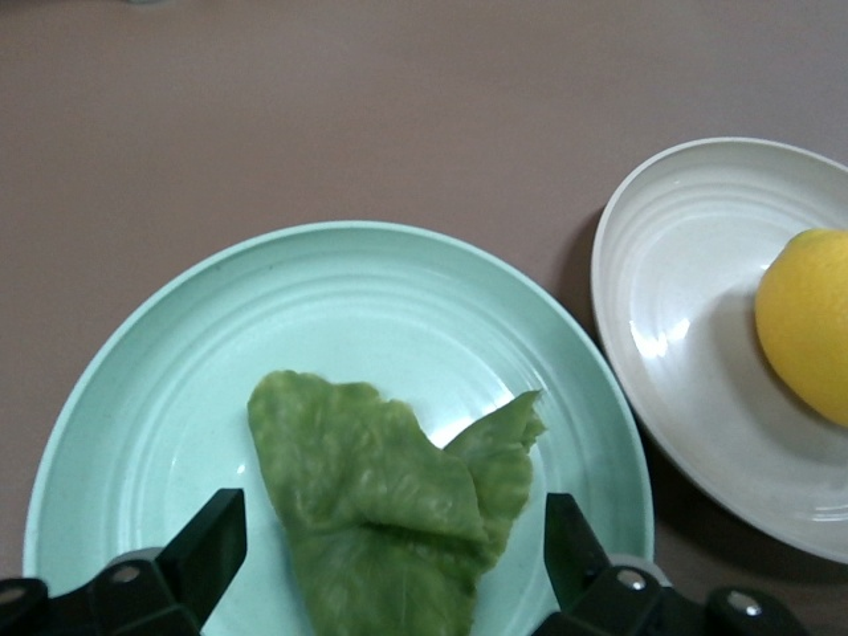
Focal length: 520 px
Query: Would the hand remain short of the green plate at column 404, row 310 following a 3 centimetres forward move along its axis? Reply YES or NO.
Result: YES.
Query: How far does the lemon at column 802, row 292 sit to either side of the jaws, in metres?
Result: Close to 0.164 metres to the right.
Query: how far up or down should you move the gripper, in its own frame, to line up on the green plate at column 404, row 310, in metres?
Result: You'd move 0.063 metres up.
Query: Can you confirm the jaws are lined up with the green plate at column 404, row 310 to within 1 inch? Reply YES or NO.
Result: NO.
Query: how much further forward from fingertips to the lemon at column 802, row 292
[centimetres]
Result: It's 5.1 centimetres.
